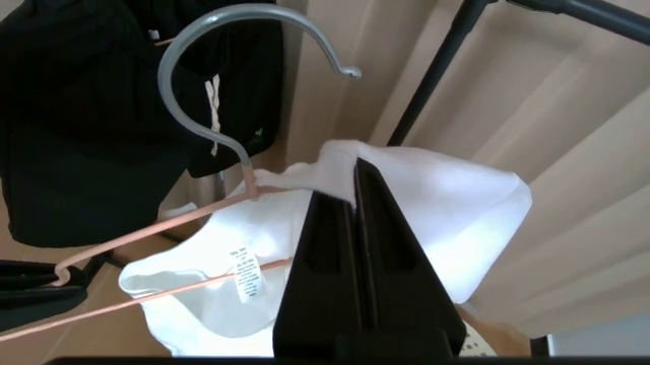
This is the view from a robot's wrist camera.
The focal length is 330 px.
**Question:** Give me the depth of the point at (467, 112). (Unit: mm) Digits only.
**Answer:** 658

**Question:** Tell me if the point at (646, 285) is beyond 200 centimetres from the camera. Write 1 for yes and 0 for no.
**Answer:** 0

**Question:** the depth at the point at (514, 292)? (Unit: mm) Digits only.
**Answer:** 1145

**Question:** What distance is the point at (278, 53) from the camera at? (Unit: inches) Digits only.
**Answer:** 25.7

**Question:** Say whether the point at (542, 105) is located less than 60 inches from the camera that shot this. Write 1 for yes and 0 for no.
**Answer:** 1

